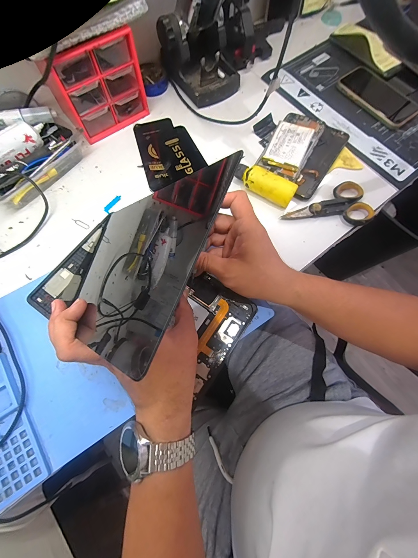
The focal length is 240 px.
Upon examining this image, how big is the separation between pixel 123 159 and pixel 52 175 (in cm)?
11.2

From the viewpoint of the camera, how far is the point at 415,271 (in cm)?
116.5

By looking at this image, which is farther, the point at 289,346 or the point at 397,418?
the point at 289,346

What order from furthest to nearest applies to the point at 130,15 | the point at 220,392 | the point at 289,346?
the point at 220,392 → the point at 289,346 → the point at 130,15

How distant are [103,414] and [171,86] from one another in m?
0.56

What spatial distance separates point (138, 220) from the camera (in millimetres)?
464

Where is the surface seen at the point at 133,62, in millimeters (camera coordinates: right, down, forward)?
(-115, -330, 360)

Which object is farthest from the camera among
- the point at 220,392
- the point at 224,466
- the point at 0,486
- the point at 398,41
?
the point at 220,392

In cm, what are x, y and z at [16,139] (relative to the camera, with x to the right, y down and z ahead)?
(-27.8, -20.2, 34.1)

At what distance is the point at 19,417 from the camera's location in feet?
0.87

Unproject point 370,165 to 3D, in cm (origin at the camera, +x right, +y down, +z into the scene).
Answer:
(27.6, -19.4, 40.4)

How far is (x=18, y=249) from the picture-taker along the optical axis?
0.34 metres

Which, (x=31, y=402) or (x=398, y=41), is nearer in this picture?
(x=398, y=41)

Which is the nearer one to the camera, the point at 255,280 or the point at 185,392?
the point at 185,392

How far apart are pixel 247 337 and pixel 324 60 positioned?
1.967 feet

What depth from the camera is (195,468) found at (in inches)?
16.36

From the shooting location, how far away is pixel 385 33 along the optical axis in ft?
0.61

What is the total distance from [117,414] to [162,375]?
0.10 m

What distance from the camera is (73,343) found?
0.20 meters

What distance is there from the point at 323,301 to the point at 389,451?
0.17 m

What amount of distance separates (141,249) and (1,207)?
216 millimetres

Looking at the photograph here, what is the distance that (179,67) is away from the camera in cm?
42.2

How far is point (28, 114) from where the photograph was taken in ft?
1.17
